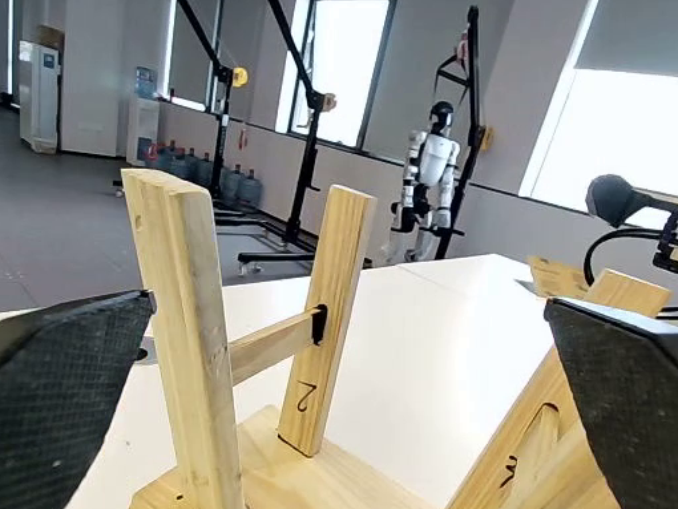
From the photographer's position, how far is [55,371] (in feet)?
0.222

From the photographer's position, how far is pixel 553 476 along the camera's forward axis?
14.9 centimetres

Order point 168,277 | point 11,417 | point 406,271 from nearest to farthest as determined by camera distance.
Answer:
point 11,417, point 168,277, point 406,271

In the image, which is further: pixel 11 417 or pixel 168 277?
pixel 168 277

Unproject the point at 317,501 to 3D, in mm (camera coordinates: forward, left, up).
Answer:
(257, 14, -161)

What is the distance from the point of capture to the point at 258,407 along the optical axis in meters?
0.392

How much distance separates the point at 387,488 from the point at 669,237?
262mm

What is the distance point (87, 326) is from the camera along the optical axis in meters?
0.076

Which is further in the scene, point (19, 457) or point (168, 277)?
point (168, 277)

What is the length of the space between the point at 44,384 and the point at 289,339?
166 mm

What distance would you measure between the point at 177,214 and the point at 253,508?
0.195m

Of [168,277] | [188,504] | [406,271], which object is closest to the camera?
[168,277]

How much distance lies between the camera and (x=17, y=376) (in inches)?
2.34

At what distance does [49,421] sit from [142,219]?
0.089 metres

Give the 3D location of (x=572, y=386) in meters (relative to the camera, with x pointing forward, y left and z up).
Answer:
(0.083, -0.050, -0.028)

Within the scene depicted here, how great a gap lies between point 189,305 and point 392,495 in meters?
0.214

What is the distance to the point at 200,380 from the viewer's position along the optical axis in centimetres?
17.7

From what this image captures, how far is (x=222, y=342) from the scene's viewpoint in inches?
7.06

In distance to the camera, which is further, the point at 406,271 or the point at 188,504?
the point at 406,271

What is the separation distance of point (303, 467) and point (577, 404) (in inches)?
9.71

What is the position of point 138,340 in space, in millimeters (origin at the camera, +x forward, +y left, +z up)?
(95, 46, -20)

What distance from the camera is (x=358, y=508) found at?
25.9 centimetres

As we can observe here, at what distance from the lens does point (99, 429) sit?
8.0 centimetres
